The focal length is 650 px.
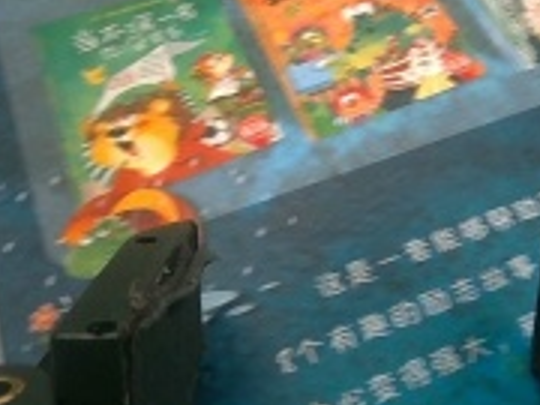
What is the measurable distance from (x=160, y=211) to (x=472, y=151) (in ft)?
0.244

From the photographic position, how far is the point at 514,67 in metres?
0.167

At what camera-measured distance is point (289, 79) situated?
0.170m

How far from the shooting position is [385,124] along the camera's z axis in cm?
16.1

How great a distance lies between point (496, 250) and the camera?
0.133 metres

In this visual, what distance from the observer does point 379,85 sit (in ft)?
0.550

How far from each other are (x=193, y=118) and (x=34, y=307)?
0.062 meters

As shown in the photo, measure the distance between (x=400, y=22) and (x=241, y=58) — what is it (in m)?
0.044

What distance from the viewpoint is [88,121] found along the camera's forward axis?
16.7cm

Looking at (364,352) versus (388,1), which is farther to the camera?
(388,1)

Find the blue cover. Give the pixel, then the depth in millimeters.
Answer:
(511, 145), 154 millimeters

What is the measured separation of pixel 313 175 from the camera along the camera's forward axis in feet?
0.500

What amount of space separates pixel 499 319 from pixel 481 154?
0.047 m

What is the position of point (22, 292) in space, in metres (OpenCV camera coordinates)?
(-0.049, 0.018, 0.131)

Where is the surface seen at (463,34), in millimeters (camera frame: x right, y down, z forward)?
(52, -45, 174)

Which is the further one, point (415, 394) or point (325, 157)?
point (325, 157)

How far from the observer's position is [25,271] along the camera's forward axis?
135 millimetres
